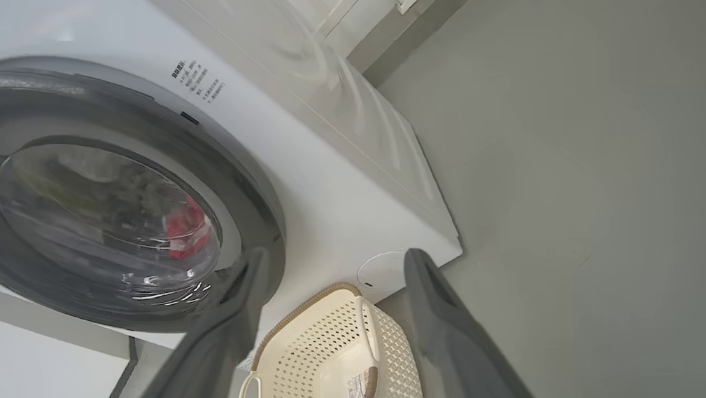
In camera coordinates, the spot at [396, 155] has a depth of 56.1 cm.
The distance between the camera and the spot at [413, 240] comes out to 51.4 cm.
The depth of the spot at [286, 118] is 35.9 cm.
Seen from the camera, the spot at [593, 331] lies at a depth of 39.4 cm.
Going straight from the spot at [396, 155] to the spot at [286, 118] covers 24.6 cm.
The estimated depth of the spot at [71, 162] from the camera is 43.0 cm.
